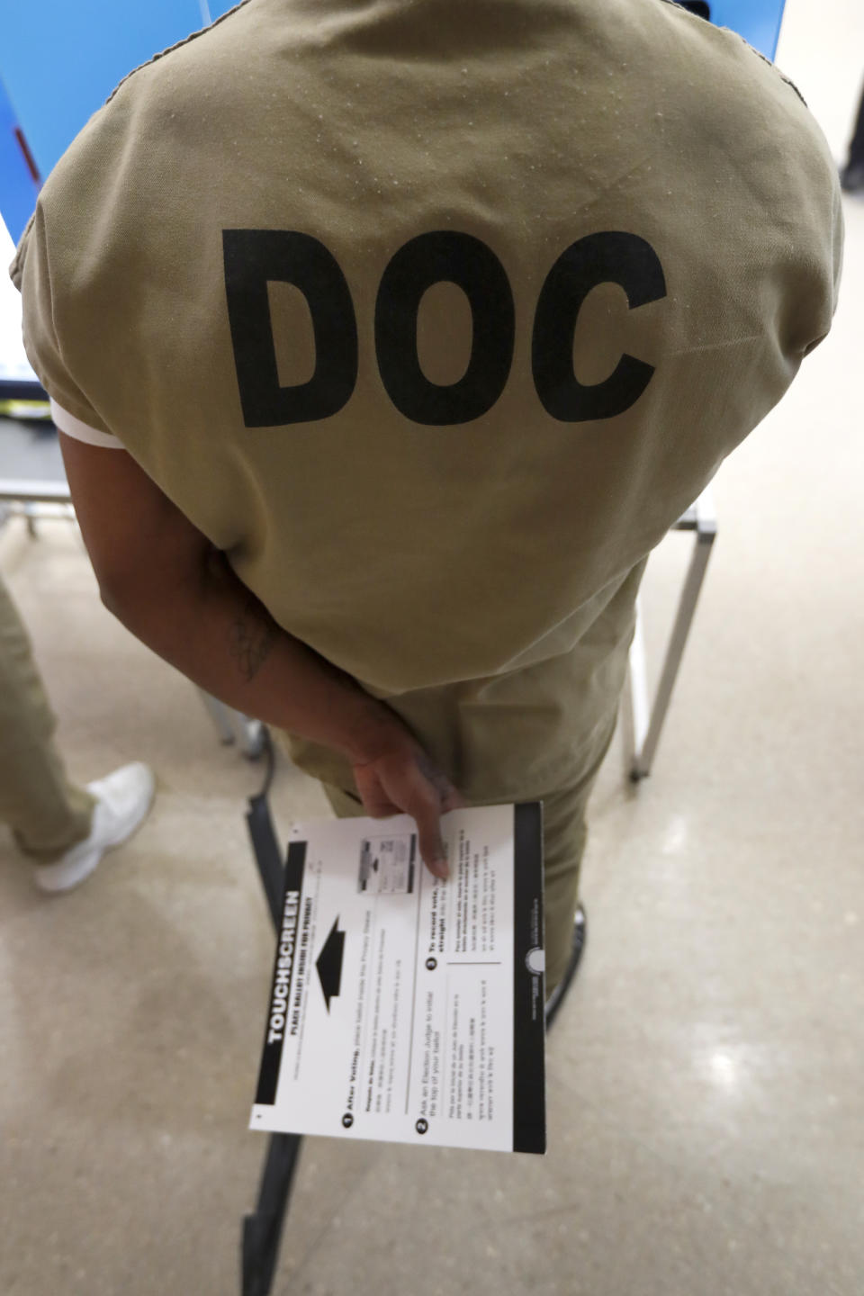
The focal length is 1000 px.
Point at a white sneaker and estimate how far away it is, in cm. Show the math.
Position in the image: (105, 824)
Edge pixels: (50, 891), (149, 768)
Apparent size = sqrt((149 - 50)^2 + (891 - 768)^2) = 158 px
Real size: about 27.2 cm
Depth = focal length * real size / apparent size = 1000 * 27.2 / 158 = 172.2 cm
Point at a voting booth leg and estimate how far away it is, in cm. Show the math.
Position in the image: (677, 642)
Edge pixels: (633, 779), (710, 489)
Apparent size = sqrt((710 - 633)^2 + (779 - 489)^2) = 300 px
Real size: about 46.2 cm
Depth = focal length * real size / apparent size = 1000 * 46.2 / 300 = 154.0 cm
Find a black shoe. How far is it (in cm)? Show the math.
Position in the image: (571, 967)
Edge pixels: (547, 1030), (581, 906)
Apparent size = sqrt((581 - 547)^2 + (1030 - 906)^2) = 129 px
Real size: about 19.4 cm
Depth = focal length * real size / apparent size = 1000 * 19.4 / 129 = 150.4 cm
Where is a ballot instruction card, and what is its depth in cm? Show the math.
Position in the image: (410, 984)
Edge pixels: (385, 1139), (445, 815)
Apparent size = sqrt((445 - 385)^2 + (1139 - 815)^2) = 330 px
Real size: about 28.5 cm
Depth = focal length * real size / apparent size = 1000 * 28.5 / 330 = 86.4 cm
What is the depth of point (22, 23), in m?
1.035
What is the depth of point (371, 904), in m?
0.902
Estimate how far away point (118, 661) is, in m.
2.015
